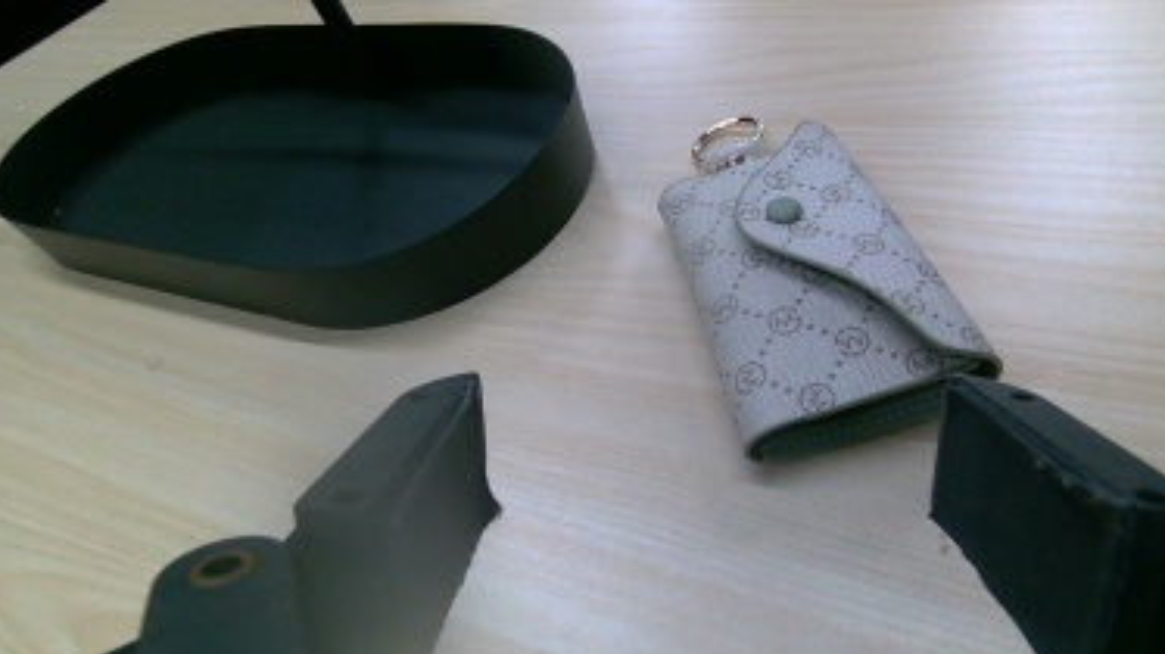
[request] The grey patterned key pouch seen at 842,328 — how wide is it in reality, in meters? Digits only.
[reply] 0.06
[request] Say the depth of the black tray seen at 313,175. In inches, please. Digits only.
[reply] 12
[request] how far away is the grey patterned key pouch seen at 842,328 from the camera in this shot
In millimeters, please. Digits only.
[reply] 172
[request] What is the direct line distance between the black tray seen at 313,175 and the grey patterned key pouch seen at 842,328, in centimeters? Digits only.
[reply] 25
